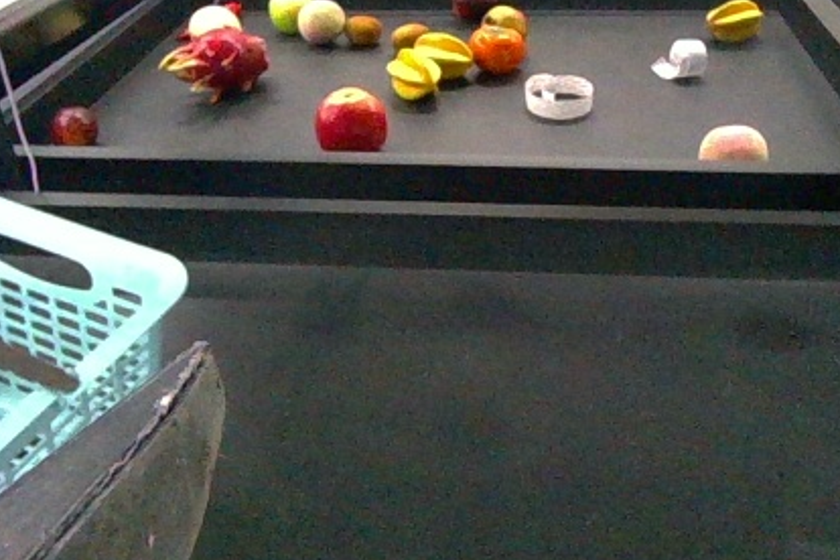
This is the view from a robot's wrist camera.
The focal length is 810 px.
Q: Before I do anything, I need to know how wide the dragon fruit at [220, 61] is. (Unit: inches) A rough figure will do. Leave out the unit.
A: 3
